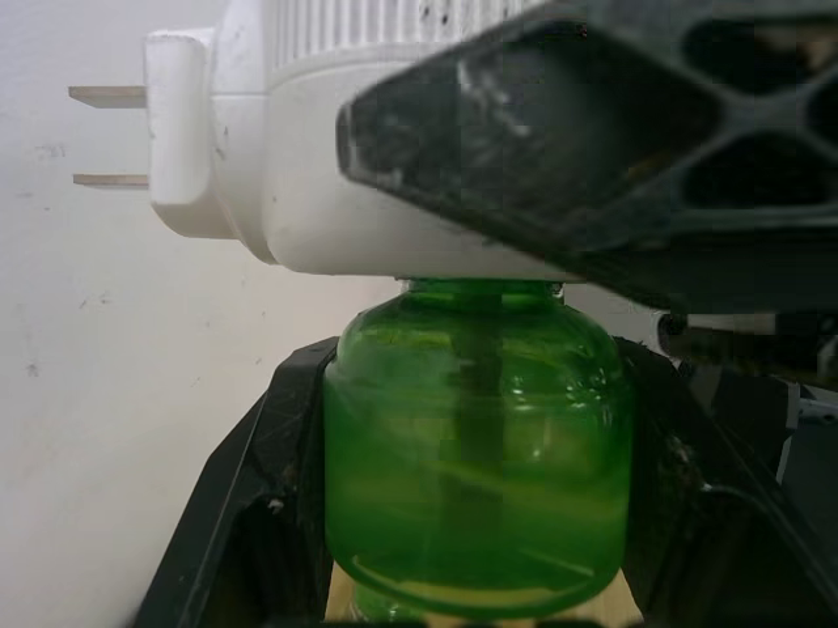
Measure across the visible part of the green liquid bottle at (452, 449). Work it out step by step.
Real span: about 4.0 cm
Edges: (324, 449), (631, 449)
Span in the image = 631 - 324 = 307 px
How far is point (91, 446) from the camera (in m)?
0.216
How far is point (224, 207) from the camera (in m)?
0.061
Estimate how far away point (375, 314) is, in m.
0.072
